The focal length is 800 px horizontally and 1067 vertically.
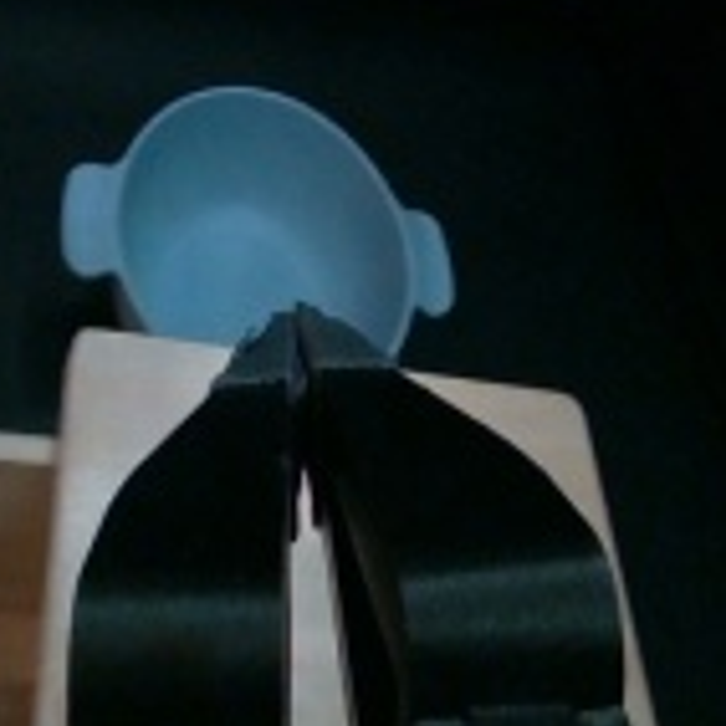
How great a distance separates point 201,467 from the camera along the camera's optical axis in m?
0.091

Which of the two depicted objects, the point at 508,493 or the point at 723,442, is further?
the point at 723,442

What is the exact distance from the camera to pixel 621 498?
0.387 meters

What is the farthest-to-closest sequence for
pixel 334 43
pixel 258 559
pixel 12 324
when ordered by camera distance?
pixel 334 43 > pixel 12 324 > pixel 258 559

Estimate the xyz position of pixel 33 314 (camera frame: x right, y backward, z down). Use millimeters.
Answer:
(-138, -320, -15)

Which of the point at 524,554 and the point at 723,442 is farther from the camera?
the point at 723,442

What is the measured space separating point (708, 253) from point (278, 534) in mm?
455

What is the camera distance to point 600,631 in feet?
0.251

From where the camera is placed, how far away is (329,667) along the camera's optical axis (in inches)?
7.41

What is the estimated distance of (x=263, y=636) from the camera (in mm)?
72

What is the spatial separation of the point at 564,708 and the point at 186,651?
34mm

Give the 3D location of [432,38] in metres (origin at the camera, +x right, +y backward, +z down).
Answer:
(0.042, -0.485, -0.148)

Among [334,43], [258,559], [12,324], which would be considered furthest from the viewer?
[334,43]

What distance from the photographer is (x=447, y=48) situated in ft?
1.596

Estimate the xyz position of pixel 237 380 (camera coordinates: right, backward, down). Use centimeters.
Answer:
(-1.7, -11.1, 0.2)

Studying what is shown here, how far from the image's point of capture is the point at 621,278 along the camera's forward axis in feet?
1.477

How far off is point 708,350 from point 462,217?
5.50 inches

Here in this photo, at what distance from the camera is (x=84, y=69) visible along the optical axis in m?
0.385

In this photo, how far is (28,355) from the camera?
1.023ft

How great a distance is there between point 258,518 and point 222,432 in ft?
0.056

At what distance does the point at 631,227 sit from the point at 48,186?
31.8cm

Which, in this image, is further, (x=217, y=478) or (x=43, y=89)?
(x=43, y=89)

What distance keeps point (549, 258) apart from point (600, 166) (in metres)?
0.077
